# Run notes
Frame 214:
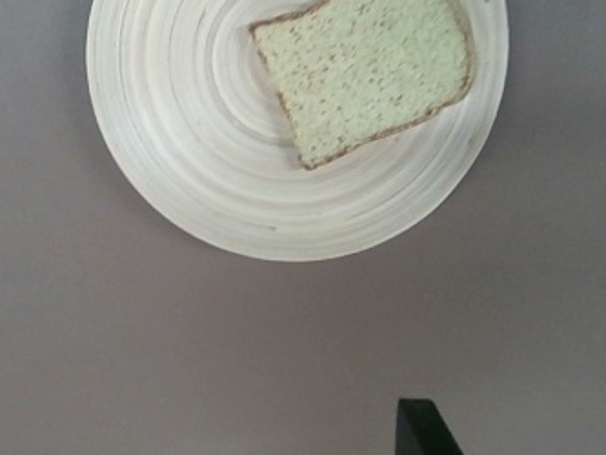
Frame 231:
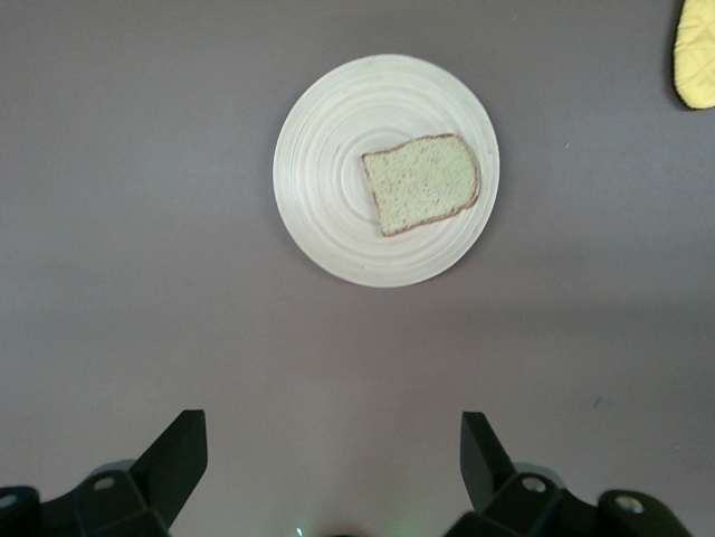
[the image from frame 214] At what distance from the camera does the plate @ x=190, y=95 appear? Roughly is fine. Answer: 52 centimeters
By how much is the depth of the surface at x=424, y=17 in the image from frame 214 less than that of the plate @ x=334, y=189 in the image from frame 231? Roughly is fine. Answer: 11 centimeters
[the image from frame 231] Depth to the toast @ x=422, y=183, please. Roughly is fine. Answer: 58 centimeters
